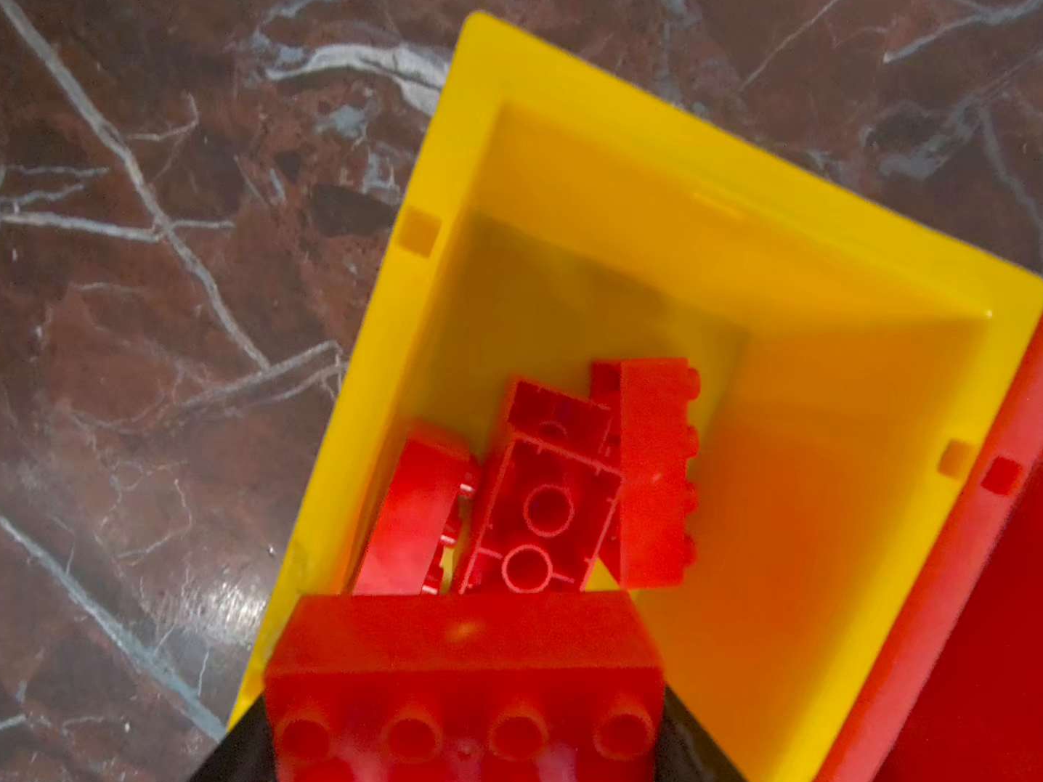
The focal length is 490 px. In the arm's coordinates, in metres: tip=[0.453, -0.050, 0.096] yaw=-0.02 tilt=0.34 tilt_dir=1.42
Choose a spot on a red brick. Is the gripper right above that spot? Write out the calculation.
Red brick: pixel (463, 674)
Where the gripper would land: (461, 712)
Offset right in the picture ≈ 0.000 m
Offset up in the picture ≈ 0.020 m
Picture right, in the arm's axes = (cos(yaw), sin(yaw)) = (cos(-0.02), sin(-0.02)) = (1.000, -0.020)
Picture up, in the arm's axes = (-sin(yaw), cos(yaw)) = (0.020, 1.000)
Move = offset right × picture right + offset up × picture up = 0.000 × (1.000, -0.020) + 0.020 × (0.020, 1.000) = (0.000, 0.020) m
Target = tip + move = (0.453, -0.050) + (0.000, 0.020) = (0.453, -0.030) m
Length of the move = √(0.000² + 0.020²) = 0.02000 m
Lined up (within 0.02 m)? 0.02000 ≥ 0.02, so no
